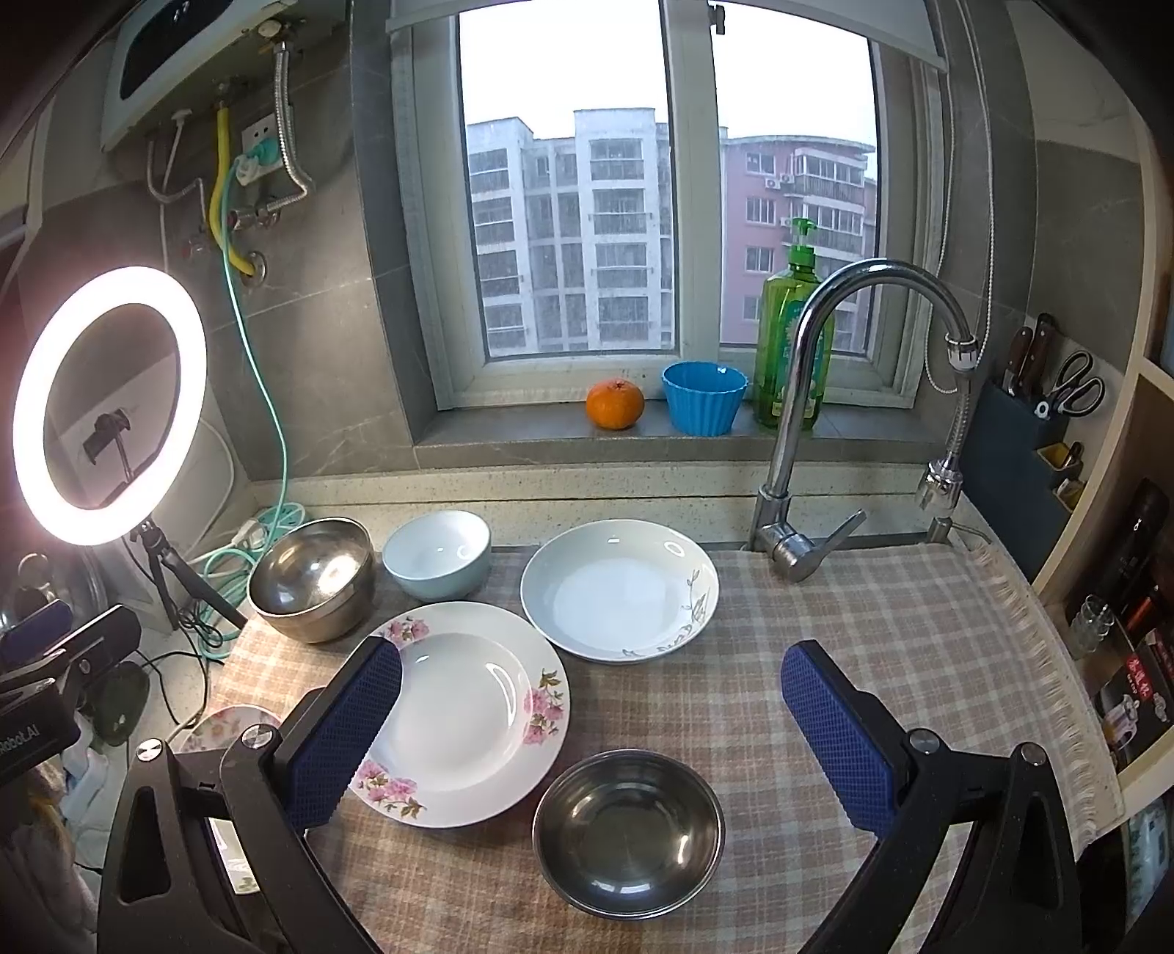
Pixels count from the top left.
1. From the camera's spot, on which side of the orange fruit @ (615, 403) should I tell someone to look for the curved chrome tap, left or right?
right
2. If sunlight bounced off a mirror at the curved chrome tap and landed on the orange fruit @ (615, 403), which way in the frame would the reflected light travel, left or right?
left
